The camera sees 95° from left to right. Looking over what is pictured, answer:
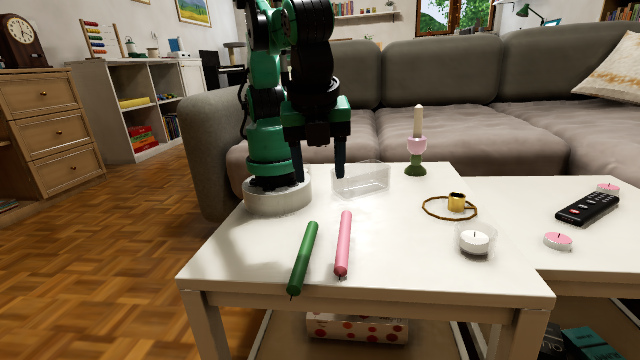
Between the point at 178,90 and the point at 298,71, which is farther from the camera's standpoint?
the point at 178,90

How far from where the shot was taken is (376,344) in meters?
0.656

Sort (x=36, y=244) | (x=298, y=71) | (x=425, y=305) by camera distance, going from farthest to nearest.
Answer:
(x=36, y=244)
(x=425, y=305)
(x=298, y=71)

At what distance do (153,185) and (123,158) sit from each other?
2.668 ft

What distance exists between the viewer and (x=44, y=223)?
1.617 m

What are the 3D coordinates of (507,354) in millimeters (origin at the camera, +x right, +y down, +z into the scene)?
(247, 230, 387)

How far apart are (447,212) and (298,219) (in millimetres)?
272

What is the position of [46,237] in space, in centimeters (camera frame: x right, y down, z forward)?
(-136.8, 28.8, 146.9)

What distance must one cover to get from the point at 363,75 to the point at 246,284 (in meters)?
1.524

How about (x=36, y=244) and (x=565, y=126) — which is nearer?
(x=565, y=126)

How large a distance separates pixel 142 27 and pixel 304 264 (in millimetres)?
3798

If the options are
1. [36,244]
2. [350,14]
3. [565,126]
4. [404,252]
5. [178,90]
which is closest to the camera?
[404,252]

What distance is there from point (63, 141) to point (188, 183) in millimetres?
807

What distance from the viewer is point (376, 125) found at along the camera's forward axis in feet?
4.979

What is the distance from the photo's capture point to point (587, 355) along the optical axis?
58.0 cm

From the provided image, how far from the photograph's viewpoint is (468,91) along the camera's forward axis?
1.637m

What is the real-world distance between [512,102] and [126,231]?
85.70 inches

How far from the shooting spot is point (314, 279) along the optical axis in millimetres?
392

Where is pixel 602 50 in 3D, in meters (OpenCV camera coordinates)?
(1.416, -0.649, 1.472)

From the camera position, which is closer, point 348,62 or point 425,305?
point 425,305

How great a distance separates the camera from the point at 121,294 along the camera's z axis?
41.21 inches

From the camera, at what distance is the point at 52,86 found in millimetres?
1838

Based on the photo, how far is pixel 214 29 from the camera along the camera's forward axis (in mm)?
4680
